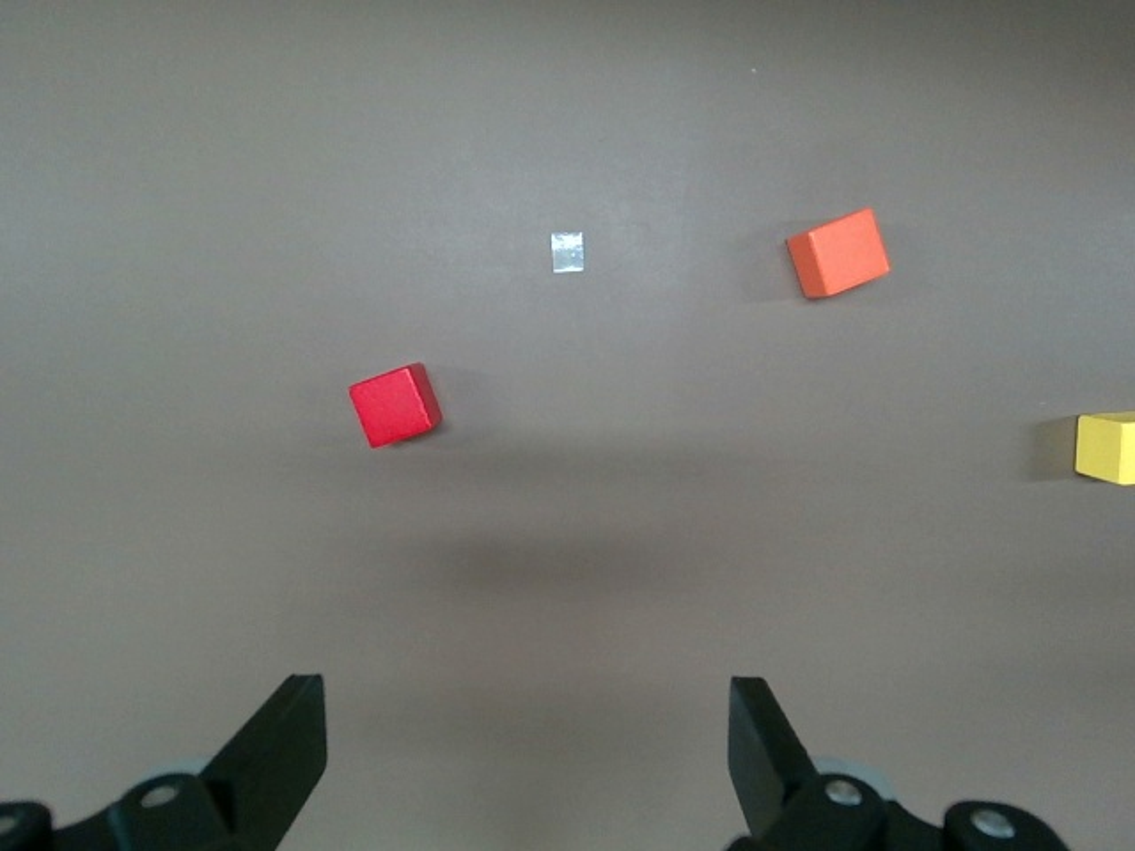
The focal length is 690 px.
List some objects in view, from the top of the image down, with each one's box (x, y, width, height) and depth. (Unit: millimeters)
1. orange cube: [787, 207, 103, 91], 497 mm
2. silver square sticker: [552, 232, 33, 41], 538 mm
3. red cube: [349, 363, 93, 86], 502 mm

